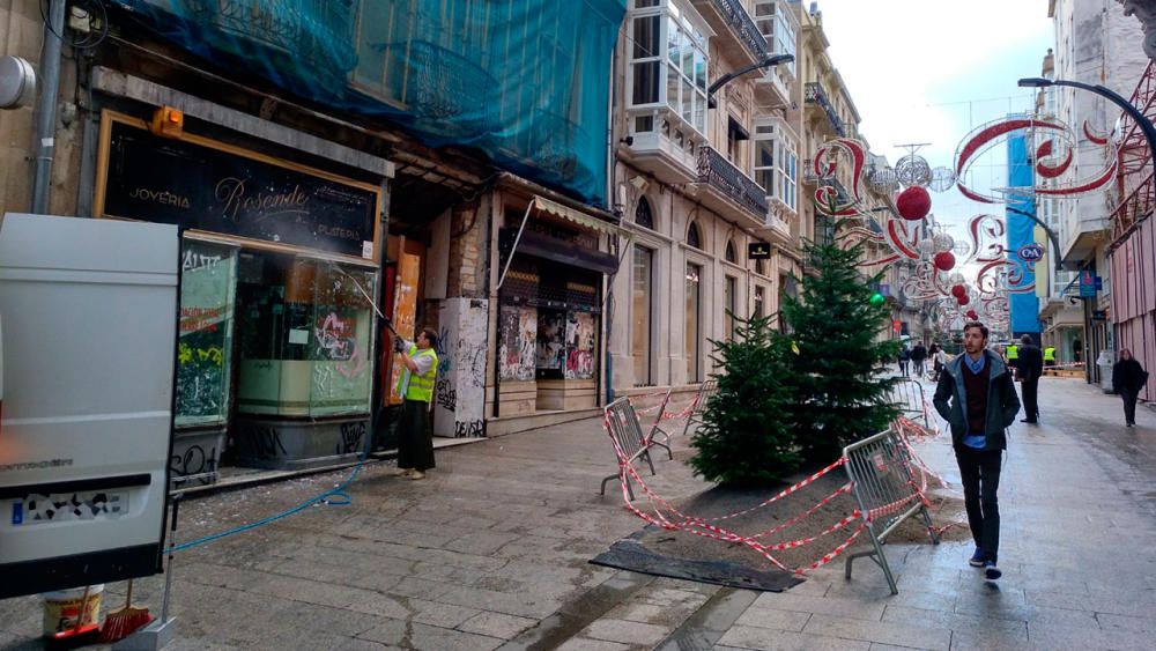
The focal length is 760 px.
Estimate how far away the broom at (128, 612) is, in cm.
421.1
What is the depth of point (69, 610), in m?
4.08
